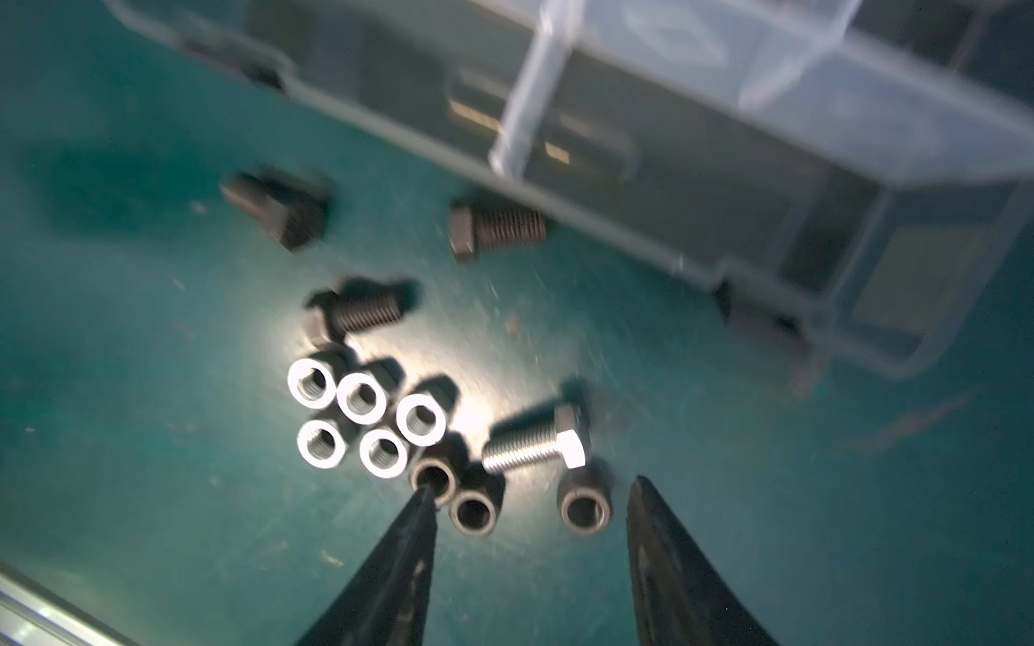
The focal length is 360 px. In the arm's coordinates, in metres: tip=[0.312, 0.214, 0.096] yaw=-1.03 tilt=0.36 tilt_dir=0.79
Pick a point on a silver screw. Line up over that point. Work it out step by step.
Silver screw: at (551, 440)
Going straight down, the gripper lands at: (541, 405)
Error right in the picture ≈ 0.005 m
Error up in the picture ≈ -0.010 m
Picture right, in the arm's axes = (cos(yaw), sin(yaw)) = (cos(-1.03), sin(-1.03)) = (0.515, -0.857)
Picture up, in the arm's axes = (-sin(yaw), cos(yaw)) = (0.857, 0.515)
Move = error right * picture right + error up * picture up = 0.005 * (0.515, -0.857) + (-0.010) * (0.857, 0.515) = (-0.006, -0.009) m
Goal = tip + move = (0.312, 0.214) + (-0.006, -0.009) = (0.306, 0.205) m
Length of the move = sqrt((-0.006)^2 + (-0.009)^2) = 0.011 m
Lined up before the move (within 0.02 m)? 0.011 < 0.02, so yes
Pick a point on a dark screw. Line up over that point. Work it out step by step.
Dark screw: at (501, 227)
Going straight down, the gripper lands at: (541, 405)
Error right in the picture ≈ -0.017 m
Error up in the picture ≈ 0.078 m
Picture right, in the arm's axes = (cos(yaw), sin(yaw)) = (cos(-1.03), sin(-1.03)) = (0.515, -0.857)
Picture up, in the arm's axes = (-sin(yaw), cos(yaw)) = (0.857, 0.515)
Move = error right * picture right + error up * picture up = -0.017 * (0.515, -0.857) + 0.078 * (0.857, 0.515) = (0.058, 0.055) m
Goal = tip + move = (0.312, 0.214) + (0.058, 0.055) = (0.370, 0.269) m
Length of the move = sqrt(0.058^2 + 0.055^2) = 0.080 m
Lined up before the move (within 0.02 m)? 0.080 >= 0.02, so no
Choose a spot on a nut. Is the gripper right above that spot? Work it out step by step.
Nut: at (368, 386)
Going straight down, the gripper lands at: (541, 405)
Error right in the picture ≈ -0.088 m
Error up in the picture ≈ 0.006 m
Picture right, in the arm's axes = (cos(yaw), sin(yaw)) = (cos(-1.03), sin(-1.03)) = (0.515, -0.857)
Picture up, in the arm's axes = (-sin(yaw), cos(yaw)) = (0.857, 0.515)
Move = error right * picture right + error up * picture up = -0.088 * (0.515, -0.857) + 0.006 * (0.857, 0.515) = (-0.040, 0.079) m
Goal = tip + move = (0.312, 0.214) + (-0.040, 0.079) = (0.272, 0.293) m
Length of the move = sqrt((-0.040)^2 + 0.079^2) = 0.089 m
Lined up (within 0.02 m)? 0.089 >= 0.02, so no
